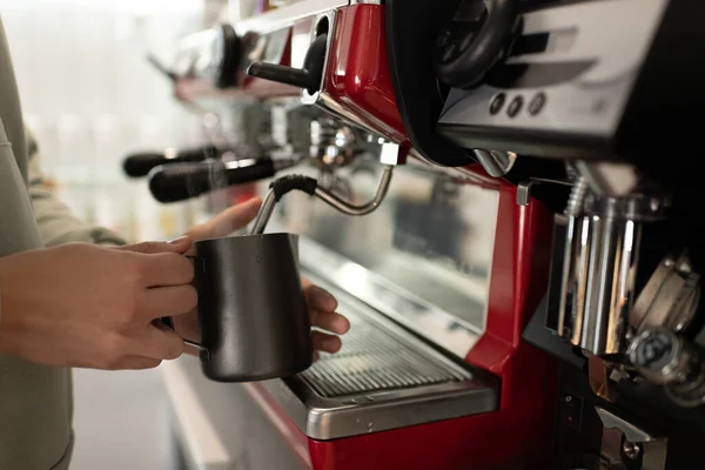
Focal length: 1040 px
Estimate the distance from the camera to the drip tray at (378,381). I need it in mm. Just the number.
898
